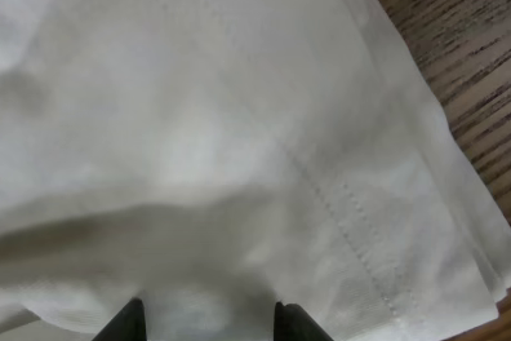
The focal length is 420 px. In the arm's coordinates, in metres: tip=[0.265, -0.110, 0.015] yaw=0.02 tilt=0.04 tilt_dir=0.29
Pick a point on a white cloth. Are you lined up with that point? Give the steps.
White cloth: at (128, 118)
Going straight down, the gripper lands at: (216, 254)
Gap right in the picture ≈ -0.021 m
Gap up in the picture ≈ 0.040 m
Picture right, in the arm's axes = (cos(yaw), sin(yaw)) = (cos(0.02), sin(0.02)) = (1.000, 0.020)
Picture up, in the arm's axes = (-sin(yaw), cos(yaw)) = (-0.020, 1.000)
Move = gap right × picture right + gap up × picture up = -0.021 × (1.000, 0.020) + 0.040 × (-0.020, 1.000) = (-0.022, 0.040) m
Goal = tip + move = (0.265, -0.110) + (-0.022, 0.040) = (0.243, -0.070) m
Length of the move = √((-0.022)² + 0.040²) = 0.046 m
Lined up (within 0.02 m)? 0.046 ≥ 0.02, so no
